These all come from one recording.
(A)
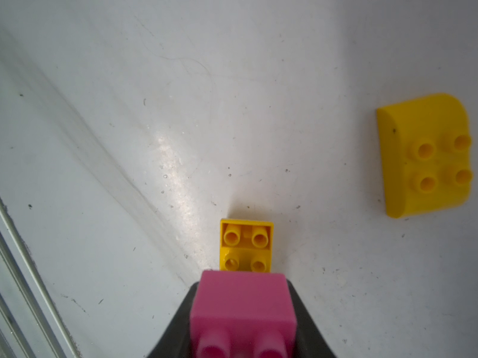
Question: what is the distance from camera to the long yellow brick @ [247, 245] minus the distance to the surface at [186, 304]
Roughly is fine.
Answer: approx. 0.05 m

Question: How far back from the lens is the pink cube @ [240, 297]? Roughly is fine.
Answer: approx. 0.07 m

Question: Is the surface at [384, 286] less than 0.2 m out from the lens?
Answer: yes

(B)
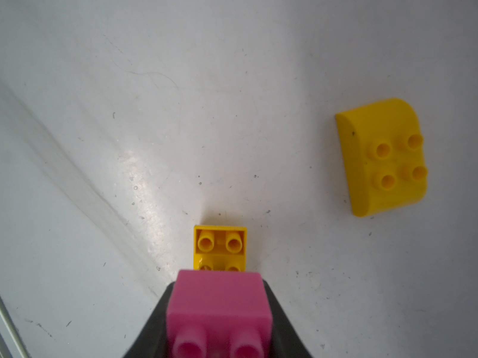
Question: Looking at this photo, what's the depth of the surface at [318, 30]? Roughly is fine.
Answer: approx. 0.12 m

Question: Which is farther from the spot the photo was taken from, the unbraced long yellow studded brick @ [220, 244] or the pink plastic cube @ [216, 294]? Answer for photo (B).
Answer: the unbraced long yellow studded brick

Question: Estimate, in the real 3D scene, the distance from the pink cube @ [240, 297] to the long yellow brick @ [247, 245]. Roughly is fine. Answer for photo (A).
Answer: approx. 0.05 m

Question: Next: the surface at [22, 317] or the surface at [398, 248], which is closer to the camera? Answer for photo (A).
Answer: the surface at [398, 248]

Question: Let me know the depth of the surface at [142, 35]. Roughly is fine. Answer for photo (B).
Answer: approx. 0.11 m

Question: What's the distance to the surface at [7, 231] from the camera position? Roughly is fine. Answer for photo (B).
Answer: approx. 0.12 m

